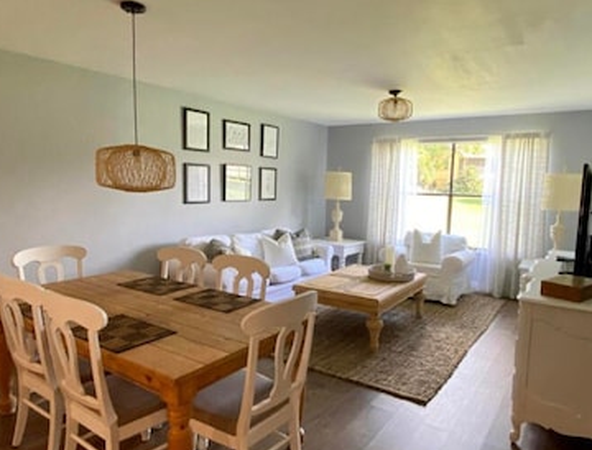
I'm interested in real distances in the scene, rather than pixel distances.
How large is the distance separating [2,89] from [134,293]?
1.93 m

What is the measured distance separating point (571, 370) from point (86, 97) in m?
4.06

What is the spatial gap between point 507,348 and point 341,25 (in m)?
2.99

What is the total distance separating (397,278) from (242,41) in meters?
2.60

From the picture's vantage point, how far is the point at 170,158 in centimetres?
268

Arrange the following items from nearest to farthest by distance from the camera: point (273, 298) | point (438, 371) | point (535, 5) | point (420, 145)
point (535, 5), point (438, 371), point (273, 298), point (420, 145)

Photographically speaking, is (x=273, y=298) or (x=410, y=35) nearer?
(x=410, y=35)

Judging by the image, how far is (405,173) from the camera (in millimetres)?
6329

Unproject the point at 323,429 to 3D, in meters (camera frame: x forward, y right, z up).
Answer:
(2.49, 0.17, -1.20)

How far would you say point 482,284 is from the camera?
5686 millimetres

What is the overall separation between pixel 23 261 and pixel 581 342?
126 inches

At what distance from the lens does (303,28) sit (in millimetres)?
2668

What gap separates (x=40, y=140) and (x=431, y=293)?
4262 millimetres

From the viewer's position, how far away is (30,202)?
353 centimetres

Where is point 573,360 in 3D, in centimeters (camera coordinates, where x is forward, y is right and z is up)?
(213, 143, -70)

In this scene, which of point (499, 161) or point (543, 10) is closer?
point (543, 10)

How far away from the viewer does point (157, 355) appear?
1777 millimetres

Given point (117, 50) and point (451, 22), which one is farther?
point (117, 50)

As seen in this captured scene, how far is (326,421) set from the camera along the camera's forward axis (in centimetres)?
258

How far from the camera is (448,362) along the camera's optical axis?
11.1 feet

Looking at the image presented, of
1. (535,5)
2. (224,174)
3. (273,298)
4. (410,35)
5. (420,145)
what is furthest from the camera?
(420,145)

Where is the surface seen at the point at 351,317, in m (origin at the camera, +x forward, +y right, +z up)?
(4.52, 0.60, -0.99)

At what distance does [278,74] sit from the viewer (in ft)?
12.4
